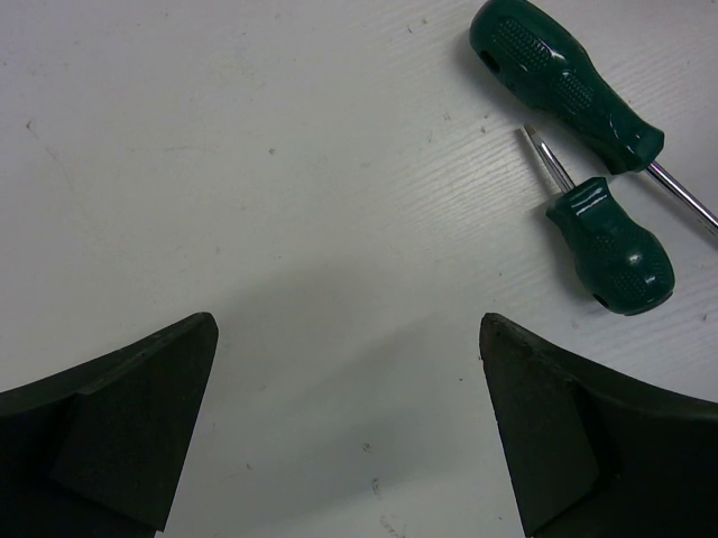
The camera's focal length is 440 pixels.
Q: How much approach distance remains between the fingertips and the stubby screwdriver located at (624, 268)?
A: 32 mm or so.
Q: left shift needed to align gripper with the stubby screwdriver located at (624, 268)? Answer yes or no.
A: No
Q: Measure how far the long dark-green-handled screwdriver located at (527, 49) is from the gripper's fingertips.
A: That's about 131 mm.
